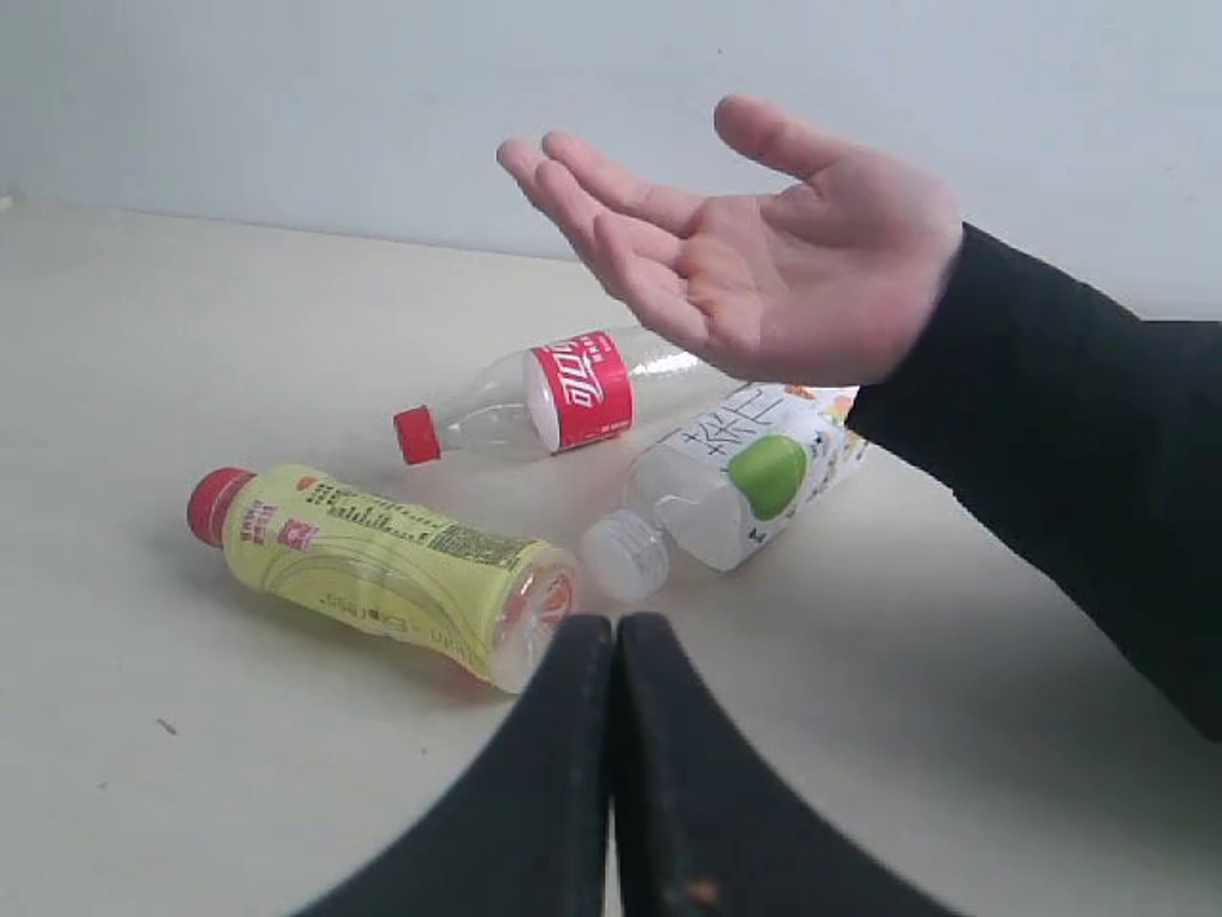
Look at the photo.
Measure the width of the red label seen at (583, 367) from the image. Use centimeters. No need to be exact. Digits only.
5
